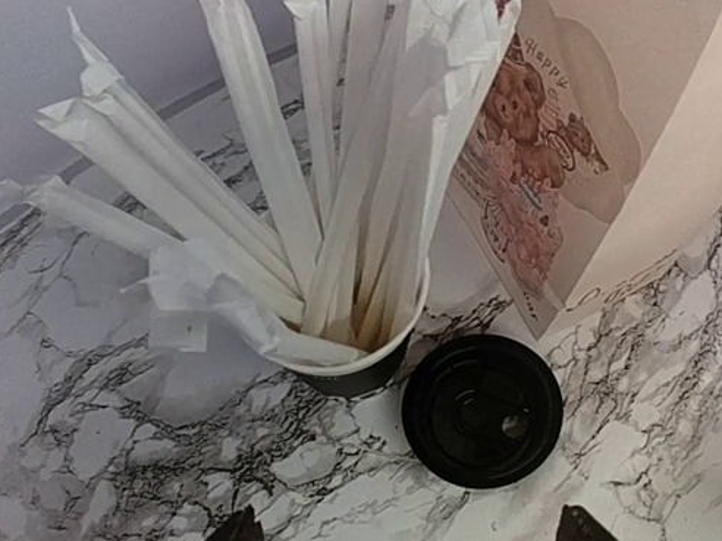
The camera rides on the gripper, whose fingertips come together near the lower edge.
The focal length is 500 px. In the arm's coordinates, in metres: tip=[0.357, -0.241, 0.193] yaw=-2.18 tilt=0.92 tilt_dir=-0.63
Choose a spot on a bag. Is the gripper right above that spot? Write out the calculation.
Bag: pixel (688, 110)
Where the gripper would land: (405, 528)
Error right in the picture ≈ 0.092 m
Error up in the picture ≈ 0.113 m
Picture right, in the arm's axes = (cos(yaw), sin(yaw)) = (cos(-2.18), sin(-2.18)) = (-0.572, -0.820)
Picture up, in the arm's axes = (-sin(yaw), cos(yaw)) = (0.820, -0.572)
Move = error right × picture right + error up × picture up = 0.092 × (-0.572, -0.820) + 0.113 × (0.820, -0.572) = (0.040, -0.140) m
New position = tip + move = (0.357, -0.241) + (0.040, -0.140) = (0.397, -0.381) m
Length of the move = √(0.040² + (-0.140)²) = 0.146 m
Lined up (within 0.02 m)? 0.146 ≥ 0.02, so no
